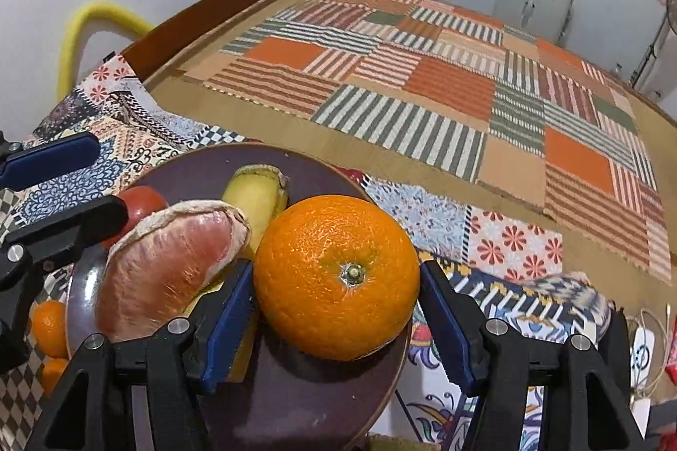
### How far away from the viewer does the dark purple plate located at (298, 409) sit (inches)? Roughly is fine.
From where the picture was taken, the dark purple plate located at (298, 409) is about 4 in away.

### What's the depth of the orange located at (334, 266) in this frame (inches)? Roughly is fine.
From the lens, the orange located at (334, 266) is about 4 in away.

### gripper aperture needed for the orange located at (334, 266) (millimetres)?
The width of the orange located at (334, 266) is 59 mm.

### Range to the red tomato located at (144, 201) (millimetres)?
The red tomato located at (144, 201) lies at roughly 132 mm from the camera.

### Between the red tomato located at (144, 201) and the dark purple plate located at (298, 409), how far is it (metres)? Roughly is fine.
From the dark purple plate located at (298, 409) to the red tomato located at (144, 201) it is 0.12 m.

